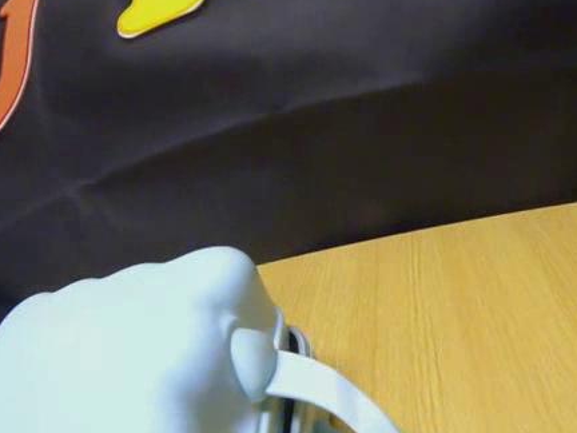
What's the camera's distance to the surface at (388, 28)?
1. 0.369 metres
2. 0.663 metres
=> 1
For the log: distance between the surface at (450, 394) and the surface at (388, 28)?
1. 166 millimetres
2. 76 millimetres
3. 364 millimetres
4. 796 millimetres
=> 3
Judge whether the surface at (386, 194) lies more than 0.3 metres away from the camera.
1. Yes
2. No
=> 1
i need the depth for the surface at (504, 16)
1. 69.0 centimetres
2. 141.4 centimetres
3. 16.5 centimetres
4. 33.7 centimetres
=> 4
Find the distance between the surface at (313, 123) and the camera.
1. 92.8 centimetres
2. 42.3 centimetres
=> 2
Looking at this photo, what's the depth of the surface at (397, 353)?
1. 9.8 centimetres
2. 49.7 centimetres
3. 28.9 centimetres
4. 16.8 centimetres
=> 3
